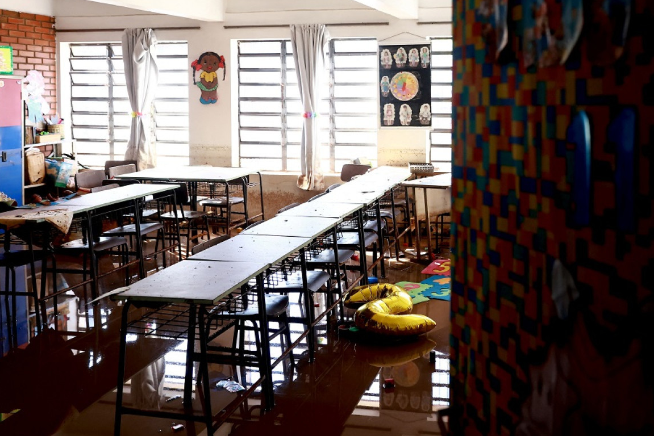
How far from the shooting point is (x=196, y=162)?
33.0 ft

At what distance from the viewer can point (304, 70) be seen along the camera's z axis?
936 centimetres

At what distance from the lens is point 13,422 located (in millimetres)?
3844

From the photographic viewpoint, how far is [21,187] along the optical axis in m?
8.96

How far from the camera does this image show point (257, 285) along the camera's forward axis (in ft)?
12.7

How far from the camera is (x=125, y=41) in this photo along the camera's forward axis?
988 centimetres

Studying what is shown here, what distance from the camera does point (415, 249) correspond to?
8.38 m

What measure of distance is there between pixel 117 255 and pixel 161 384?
370 cm

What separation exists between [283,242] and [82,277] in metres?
3.20

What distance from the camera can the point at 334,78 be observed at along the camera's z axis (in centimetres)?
964

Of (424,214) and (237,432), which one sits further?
(424,214)

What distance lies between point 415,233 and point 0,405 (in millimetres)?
5780

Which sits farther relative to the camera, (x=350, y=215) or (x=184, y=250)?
(x=184, y=250)

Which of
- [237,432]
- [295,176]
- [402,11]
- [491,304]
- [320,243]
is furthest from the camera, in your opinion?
[295,176]

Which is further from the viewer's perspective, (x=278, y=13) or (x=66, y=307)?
(x=278, y=13)

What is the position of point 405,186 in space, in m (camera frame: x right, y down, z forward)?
(0.86, -0.34, 7.87)

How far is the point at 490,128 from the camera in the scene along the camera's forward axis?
2.18ft

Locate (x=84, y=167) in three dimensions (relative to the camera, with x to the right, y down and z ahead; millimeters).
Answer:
(-3485, -724, 10407)

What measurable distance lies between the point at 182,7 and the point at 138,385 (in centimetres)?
566

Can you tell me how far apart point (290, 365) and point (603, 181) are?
14.2ft

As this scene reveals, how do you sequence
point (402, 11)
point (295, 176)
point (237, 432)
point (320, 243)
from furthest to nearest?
point (295, 176), point (402, 11), point (320, 243), point (237, 432)

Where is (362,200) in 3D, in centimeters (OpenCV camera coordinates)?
(31, -15, 627)

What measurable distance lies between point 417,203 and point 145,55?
432 cm
